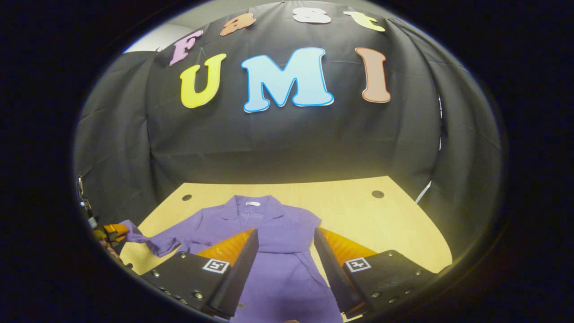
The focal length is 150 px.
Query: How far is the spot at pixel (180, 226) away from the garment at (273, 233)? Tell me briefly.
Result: Around 343 millimetres.
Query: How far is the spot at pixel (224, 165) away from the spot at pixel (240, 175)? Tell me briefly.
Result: Around 95 millimetres.
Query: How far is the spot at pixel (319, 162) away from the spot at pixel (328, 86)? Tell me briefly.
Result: Around 352 millimetres.
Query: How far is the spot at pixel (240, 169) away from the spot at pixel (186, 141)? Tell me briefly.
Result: Around 347 millimetres.
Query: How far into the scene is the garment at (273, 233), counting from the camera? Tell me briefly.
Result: About 354 millimetres.
